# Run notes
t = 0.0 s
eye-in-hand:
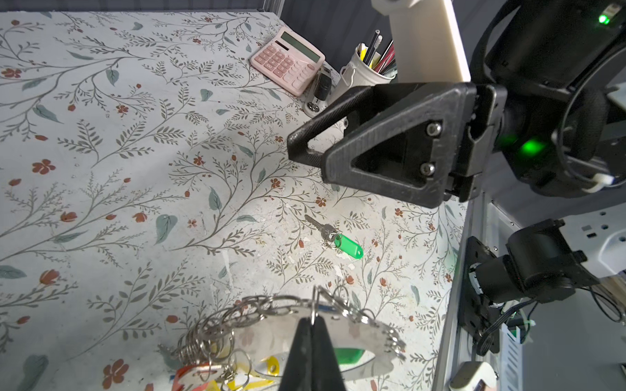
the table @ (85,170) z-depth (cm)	24.6
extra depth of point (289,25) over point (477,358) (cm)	36.3
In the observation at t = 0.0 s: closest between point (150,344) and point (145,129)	point (150,344)
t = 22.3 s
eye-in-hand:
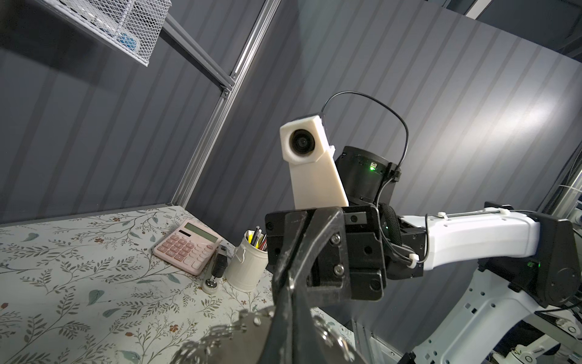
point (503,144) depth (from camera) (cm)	59.0
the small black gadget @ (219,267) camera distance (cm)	46.9
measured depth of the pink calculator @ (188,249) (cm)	52.6
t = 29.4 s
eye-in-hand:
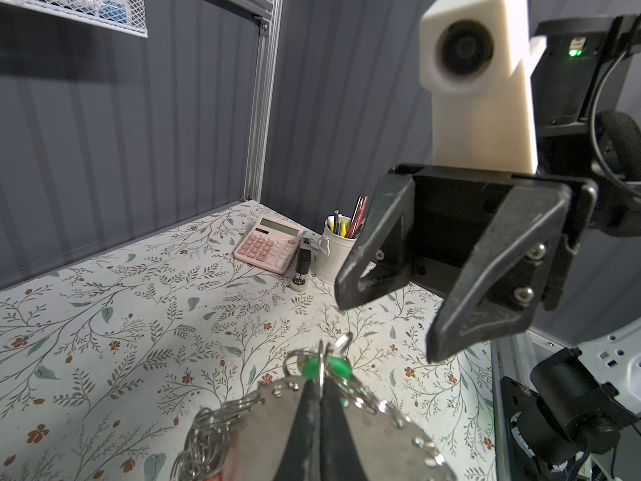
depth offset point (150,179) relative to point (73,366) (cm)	22.9
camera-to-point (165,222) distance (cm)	64.3
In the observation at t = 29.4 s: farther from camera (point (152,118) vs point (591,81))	point (152,118)
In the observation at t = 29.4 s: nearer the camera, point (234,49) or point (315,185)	point (234,49)
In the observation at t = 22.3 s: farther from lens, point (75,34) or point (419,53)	point (419,53)
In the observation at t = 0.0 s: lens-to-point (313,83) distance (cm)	53.5
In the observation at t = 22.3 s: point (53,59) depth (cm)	33.8
